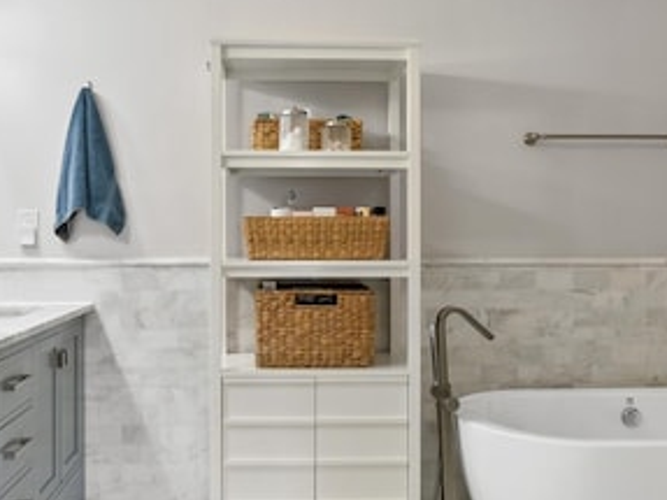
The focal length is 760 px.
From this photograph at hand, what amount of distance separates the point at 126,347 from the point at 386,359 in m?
1.00

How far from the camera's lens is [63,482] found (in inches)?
102

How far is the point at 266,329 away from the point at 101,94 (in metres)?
1.14

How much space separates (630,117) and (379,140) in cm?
101

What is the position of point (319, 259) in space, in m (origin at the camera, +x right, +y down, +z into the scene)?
(-0.05, 0.03, 2.58)

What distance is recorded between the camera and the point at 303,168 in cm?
258

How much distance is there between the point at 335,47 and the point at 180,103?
73 centimetres

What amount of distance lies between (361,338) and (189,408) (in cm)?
79

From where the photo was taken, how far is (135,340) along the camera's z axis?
292cm

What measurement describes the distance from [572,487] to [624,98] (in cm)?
160

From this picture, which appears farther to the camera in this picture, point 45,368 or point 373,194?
point 373,194

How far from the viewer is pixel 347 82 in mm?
2948

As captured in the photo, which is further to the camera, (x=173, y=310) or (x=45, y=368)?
(x=173, y=310)

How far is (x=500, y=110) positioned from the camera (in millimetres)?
3036

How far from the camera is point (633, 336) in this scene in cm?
311

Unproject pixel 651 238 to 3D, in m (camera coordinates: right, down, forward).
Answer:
(1.26, -0.05, 3.12)

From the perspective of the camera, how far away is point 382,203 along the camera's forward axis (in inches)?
119

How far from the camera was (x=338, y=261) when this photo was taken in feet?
8.46

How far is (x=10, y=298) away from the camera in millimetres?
2886

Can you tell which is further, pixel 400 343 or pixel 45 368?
pixel 400 343

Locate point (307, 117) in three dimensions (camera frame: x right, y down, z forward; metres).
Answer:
(-0.10, -0.49, 2.78)
